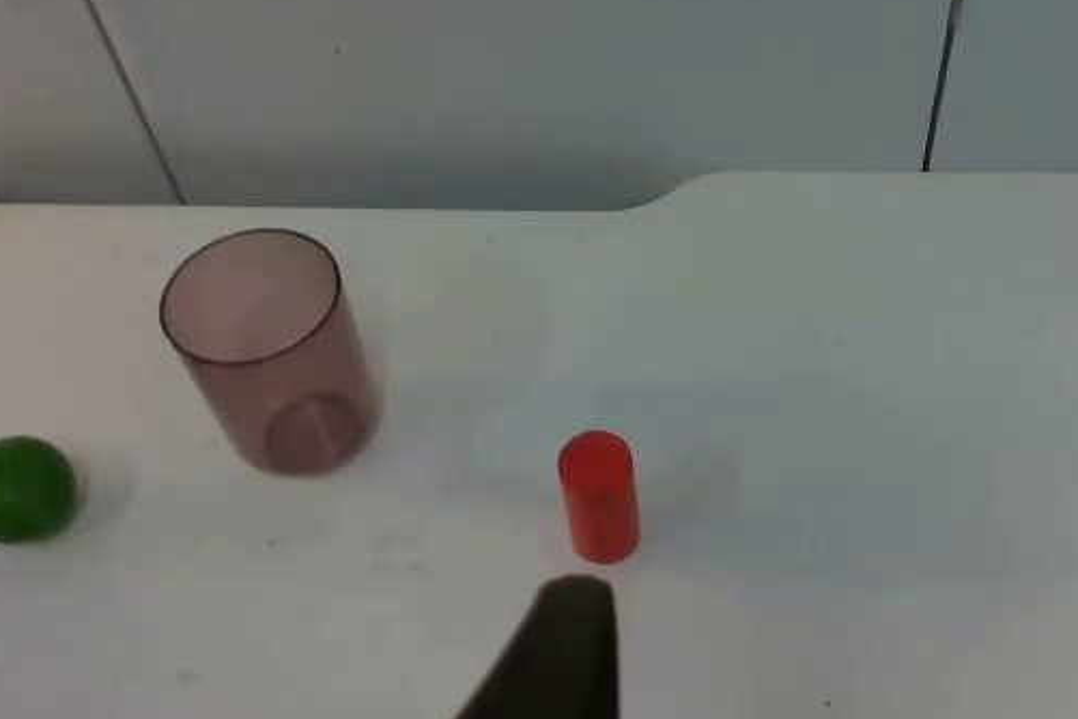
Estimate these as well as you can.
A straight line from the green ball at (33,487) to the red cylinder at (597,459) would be 235 mm long.
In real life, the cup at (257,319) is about 109 mm long.
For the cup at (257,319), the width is 65 mm.
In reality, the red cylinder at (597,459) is 27 mm wide.
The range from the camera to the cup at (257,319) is 559 mm.
